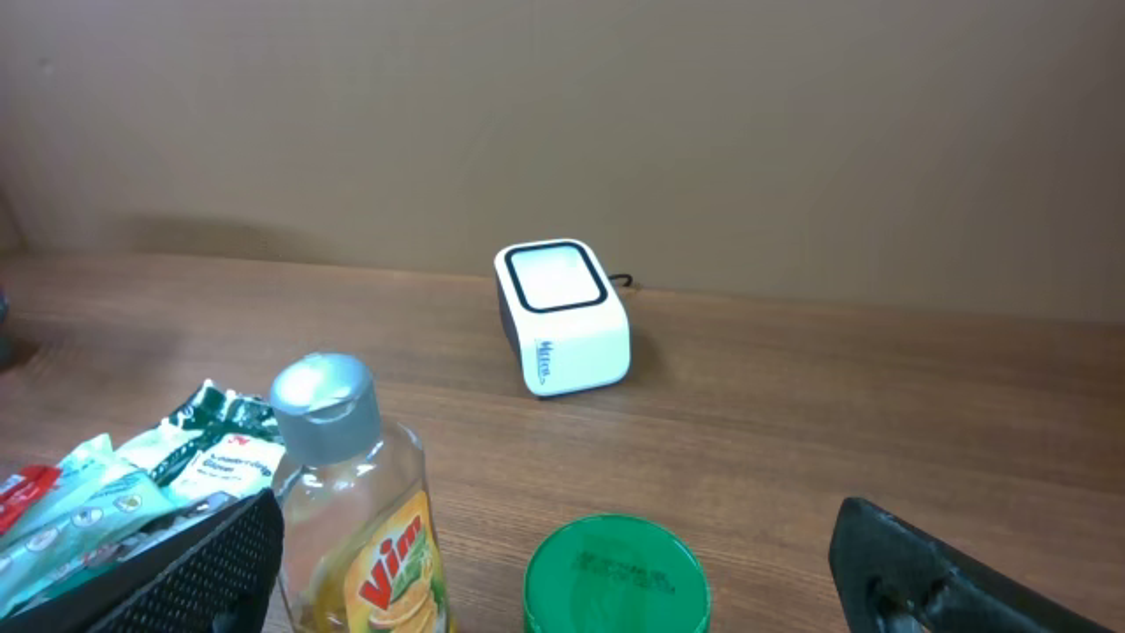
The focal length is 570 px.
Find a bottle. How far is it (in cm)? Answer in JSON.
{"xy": [361, 560], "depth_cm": 18.9}
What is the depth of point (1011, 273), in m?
0.537
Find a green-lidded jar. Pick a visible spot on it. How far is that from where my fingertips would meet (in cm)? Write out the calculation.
Where the fingertips would meet: pixel (555, 524), depth ≈ 9.5 cm
Green-lidded jar: pixel (616, 581), depth ≈ 20.2 cm
Forward = object depth - fingertip depth = 20.2 - 9.5 = 10.7 cm
Right of the fingertips ≈ 2.1 cm
Down from the fingertips ≈ 6.0 cm
Total distance = sqrt(forward^2 + right^2 + down^2) = sqrt(10.7^2 + 2.1^2 + 6.0^2) = 12.4 cm
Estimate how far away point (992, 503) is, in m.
0.339
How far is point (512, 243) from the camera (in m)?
0.659
